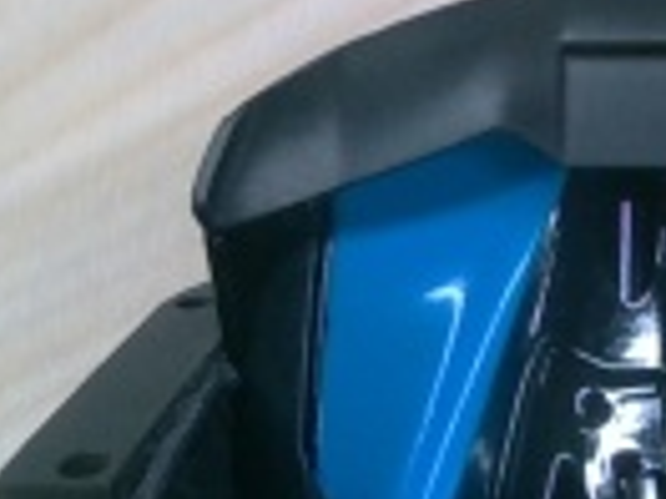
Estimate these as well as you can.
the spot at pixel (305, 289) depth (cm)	8
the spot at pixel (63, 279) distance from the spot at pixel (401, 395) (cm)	8
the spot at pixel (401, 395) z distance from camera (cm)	8
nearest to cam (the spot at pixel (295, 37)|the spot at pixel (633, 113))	spot at pixel (633, 113)
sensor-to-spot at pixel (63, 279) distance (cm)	14
